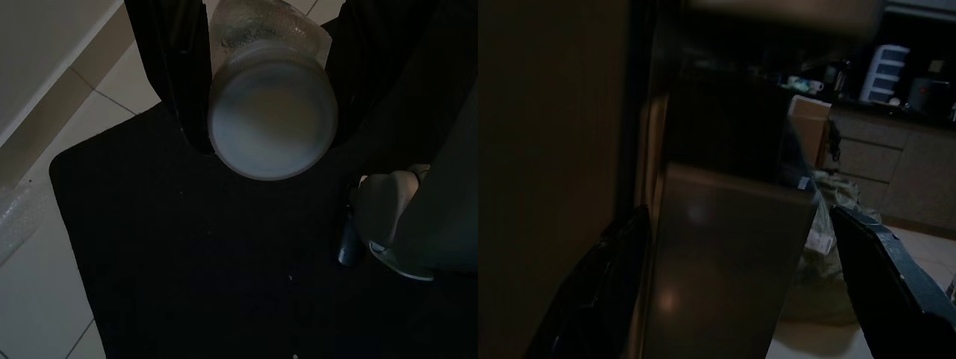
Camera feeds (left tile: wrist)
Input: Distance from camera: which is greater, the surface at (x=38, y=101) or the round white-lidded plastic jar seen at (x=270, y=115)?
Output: the surface at (x=38, y=101)
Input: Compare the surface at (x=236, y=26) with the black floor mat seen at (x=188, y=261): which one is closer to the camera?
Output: the surface at (x=236, y=26)
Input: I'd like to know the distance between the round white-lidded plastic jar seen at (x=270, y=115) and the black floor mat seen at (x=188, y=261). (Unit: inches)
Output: about 21 in
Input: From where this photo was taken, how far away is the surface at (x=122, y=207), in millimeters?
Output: about 612 mm
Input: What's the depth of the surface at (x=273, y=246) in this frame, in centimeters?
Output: about 55 cm
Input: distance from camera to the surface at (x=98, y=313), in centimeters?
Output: about 57 cm
